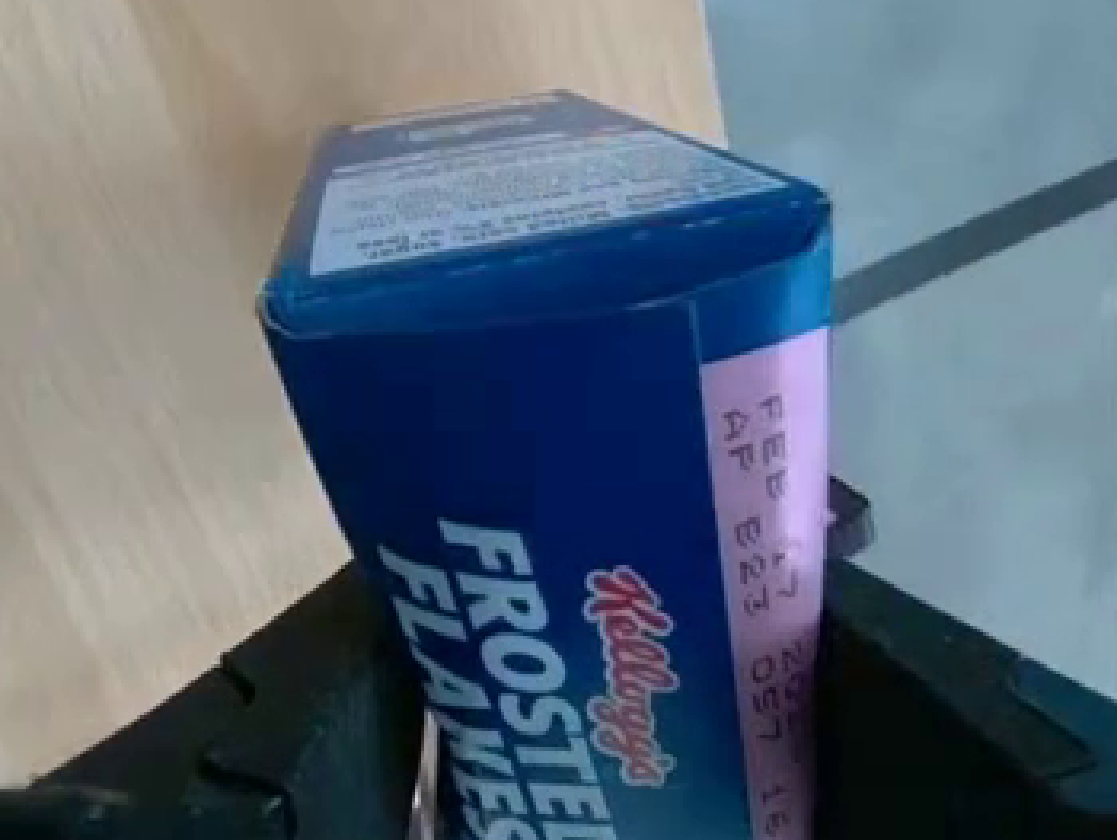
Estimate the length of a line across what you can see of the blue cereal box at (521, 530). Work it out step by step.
Actual size ≈ 3.6 cm
Edges: (343, 530), (824, 530)
Apparent size = 824 - 343 = 481 px
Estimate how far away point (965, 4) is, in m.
1.452
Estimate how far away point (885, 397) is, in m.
1.671
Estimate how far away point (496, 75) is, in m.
0.201
